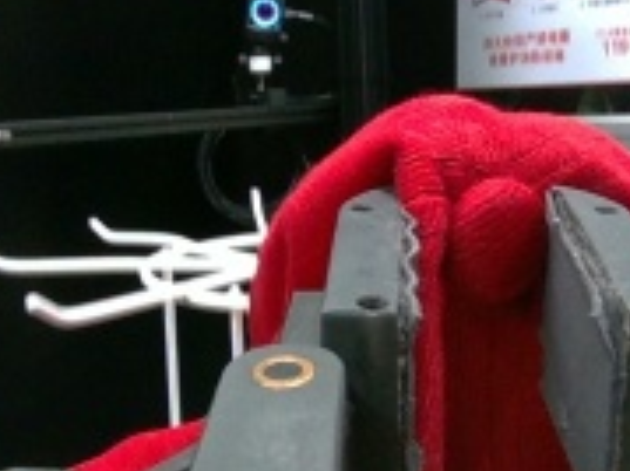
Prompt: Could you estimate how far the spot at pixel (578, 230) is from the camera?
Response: 3.9 inches.

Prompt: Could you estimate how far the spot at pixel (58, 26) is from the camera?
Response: 49.3 inches.

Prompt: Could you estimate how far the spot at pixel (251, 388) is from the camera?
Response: 2.9 inches.

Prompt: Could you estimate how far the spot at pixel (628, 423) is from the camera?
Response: 3.1 inches.

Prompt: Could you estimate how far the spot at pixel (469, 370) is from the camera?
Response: 4.8 inches.

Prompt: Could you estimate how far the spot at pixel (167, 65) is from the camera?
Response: 54.0 inches.

